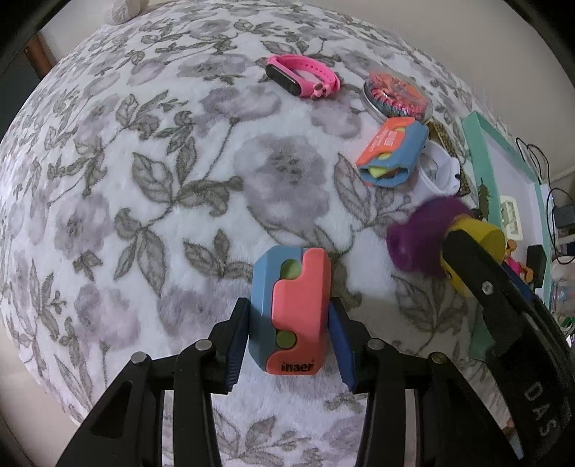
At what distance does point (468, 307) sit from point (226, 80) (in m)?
0.30

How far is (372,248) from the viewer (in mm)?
141

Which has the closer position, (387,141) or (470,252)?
(470,252)

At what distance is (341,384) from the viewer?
12.4cm

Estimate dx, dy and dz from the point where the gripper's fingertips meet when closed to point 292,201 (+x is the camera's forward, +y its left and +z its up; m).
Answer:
(0.009, -0.004, 0.064)

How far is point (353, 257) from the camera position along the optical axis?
0.454 feet

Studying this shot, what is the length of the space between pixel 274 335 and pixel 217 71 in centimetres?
22.4

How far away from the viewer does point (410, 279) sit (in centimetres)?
14.2

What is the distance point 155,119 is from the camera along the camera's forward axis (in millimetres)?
138

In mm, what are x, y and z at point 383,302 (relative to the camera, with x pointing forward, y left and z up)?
(136, -66, -38)

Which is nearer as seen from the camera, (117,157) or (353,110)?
(117,157)

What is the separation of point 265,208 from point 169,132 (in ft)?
0.33

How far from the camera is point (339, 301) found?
10.9 cm

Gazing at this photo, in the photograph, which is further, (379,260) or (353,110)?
(353,110)

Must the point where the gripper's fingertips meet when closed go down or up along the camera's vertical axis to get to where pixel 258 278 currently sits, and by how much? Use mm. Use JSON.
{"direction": "up", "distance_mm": 19}

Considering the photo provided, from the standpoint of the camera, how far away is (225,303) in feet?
0.41

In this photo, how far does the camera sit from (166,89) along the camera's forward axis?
14.4 cm

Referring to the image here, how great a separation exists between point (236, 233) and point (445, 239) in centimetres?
11.9

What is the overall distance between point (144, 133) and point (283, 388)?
0.706ft

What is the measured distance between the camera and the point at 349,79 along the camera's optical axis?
170 mm

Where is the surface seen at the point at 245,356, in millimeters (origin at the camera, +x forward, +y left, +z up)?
(120, 24, -66)

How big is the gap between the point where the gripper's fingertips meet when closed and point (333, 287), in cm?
3.1

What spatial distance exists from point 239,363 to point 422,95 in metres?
0.25

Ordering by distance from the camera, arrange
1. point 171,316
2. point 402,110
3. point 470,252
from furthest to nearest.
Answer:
1. point 402,110
2. point 171,316
3. point 470,252

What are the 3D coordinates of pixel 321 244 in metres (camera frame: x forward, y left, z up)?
(0.137, -0.022, 0.002)

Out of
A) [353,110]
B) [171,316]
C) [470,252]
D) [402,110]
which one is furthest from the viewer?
[353,110]

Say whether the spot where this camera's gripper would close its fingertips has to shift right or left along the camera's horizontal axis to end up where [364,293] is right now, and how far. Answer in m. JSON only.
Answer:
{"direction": "right", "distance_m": 0.051}
